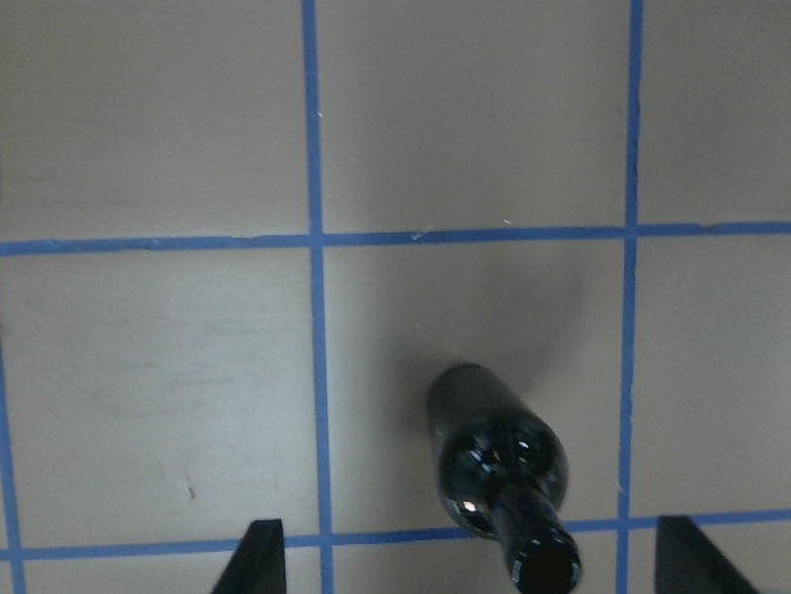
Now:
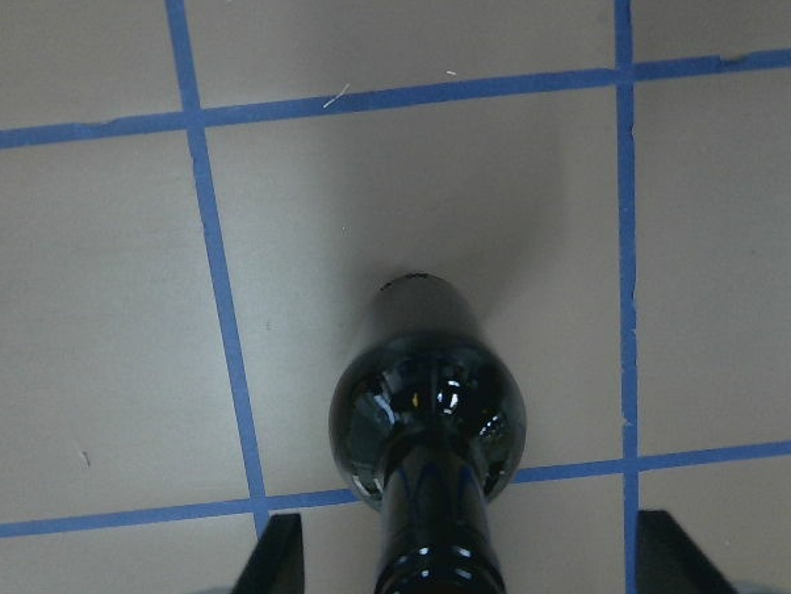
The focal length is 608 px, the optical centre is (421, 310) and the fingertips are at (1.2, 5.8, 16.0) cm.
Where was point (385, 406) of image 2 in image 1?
[478, 458]
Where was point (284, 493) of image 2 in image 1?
[347, 531]
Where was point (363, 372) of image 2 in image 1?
[461, 435]
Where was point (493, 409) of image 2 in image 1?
[549, 462]
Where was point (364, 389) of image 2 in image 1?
[462, 446]
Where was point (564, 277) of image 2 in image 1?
[579, 374]
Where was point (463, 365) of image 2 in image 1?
[528, 432]
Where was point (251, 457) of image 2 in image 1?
[324, 501]
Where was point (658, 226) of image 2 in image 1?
[651, 342]
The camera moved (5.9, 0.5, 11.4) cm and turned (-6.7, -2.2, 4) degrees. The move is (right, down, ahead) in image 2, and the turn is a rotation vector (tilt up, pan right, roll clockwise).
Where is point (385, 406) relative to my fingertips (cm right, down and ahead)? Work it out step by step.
Match in image 1: (478, 458)
Lens distortion: small
With the camera's turn undone = (478, 458) rotated by (6.7, 2.2, -4) degrees = (508, 380)
Disparity in x = 508 − 385 = 123 px
Pixels from centre = 508 − 421 = 87 px
Depth = (focal length × move right − pixels from centre × move ahead) / disparity = (608 × 5.9 − 87 × 11.4) / 123 = (3587.2 − 991.8) / 123 = 2595.4 / 123 = 21.1 cm
Right of the camera = (x − centre x) × depth / focal length = (385 − 421) × 21.1 / 608 = -1.2 cm
Down from the camera = (y − centre y) × depth / focal length = (406 − 310) × 21.1 / 608 = 3.3 cm
Offset = (right, down, depth) − fingertips = (-1.2, 3.3, 21.1) − (1.2, 5.8, 16.0) = (-2.4, -2.5, 5.1) cm
Between the fingers? no
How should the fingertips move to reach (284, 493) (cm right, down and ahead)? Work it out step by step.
Match in image 1: (347, 531)
Lens distortion: small
With the camera's turn undone = (347, 531) rotated by (6.7, 2.2, -4) degrees = (385, 456)
Disparity in x = 385 − 284 = 101 px
Pixels from centre = 385 − 421 = -36 px
Depth = (focal length × move right − pixels from centre × move ahead) / disparity = (608 × 5.9 − (-36) × 11.4) / 101 = (3587.2 − (-410.4)) / 101 = 3997.6 / 101 = 39.6 cm
Right of the camera = (x − centre x) × depth / focal length = (284 − 421) × 39.6 / 608 = -8.9 cm
Down from the camera = (y − centre y) × depth / focal length = (493 − 310) × 39.6 / 608 = 11.9 cm
Offset = (right, down, depth) − fingertips = (-8.9, 11.9, 39.6) − (1.2, 5.8, 16.0) = (-10.1, 6.1, 23.6) cm
Between the fingers? no
